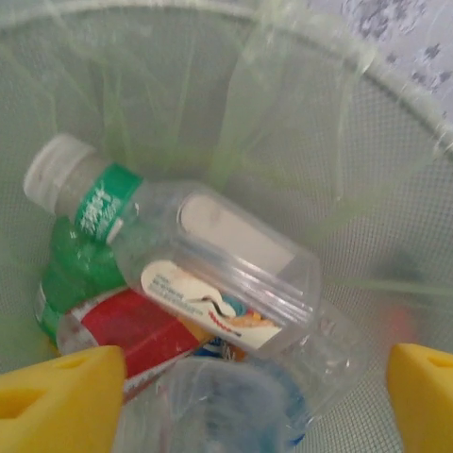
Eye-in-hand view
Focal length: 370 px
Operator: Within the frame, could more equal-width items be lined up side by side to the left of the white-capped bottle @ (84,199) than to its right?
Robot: No
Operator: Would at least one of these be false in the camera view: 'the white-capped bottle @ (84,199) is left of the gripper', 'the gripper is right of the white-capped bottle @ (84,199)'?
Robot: No
